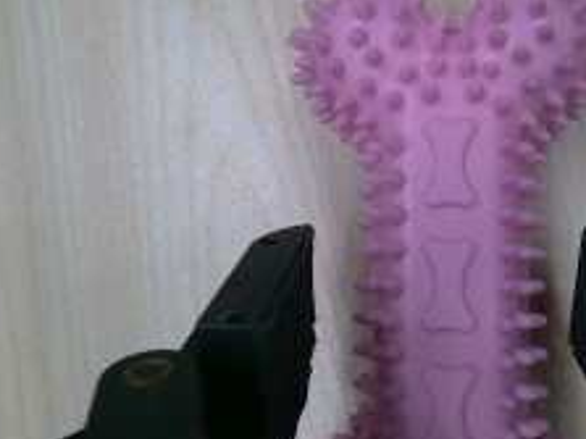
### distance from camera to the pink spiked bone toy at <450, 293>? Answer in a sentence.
Relative to the camera, the pink spiked bone toy at <450, 293> sits at a depth of 9 centimeters.

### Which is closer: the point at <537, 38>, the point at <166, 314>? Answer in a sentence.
Of the point at <537, 38> and the point at <166, 314>, the camera is closer to the point at <537, 38>.

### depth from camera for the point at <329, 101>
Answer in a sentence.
Along the camera's viewing axis, the point at <329, 101> is 9 centimeters out.

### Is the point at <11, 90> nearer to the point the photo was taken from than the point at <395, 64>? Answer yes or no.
No.

